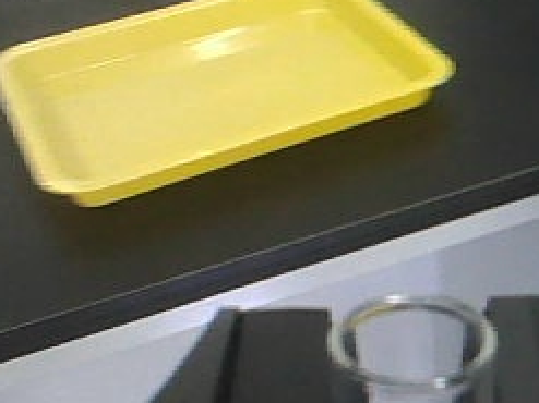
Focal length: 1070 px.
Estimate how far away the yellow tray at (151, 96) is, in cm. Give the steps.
True size ~ 32.9 cm
Endpoints: (19, 138), (395, 20)
Size in pixels = sqrt((395 - 19)**2 + (138 - 20)**2) = 394 px
Depth = focal length * true size / size in pixels = 1070 * 32.9 / 394 = 89.3 cm
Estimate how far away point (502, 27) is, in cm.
100.3
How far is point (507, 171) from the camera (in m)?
0.800
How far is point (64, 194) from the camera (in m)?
0.807
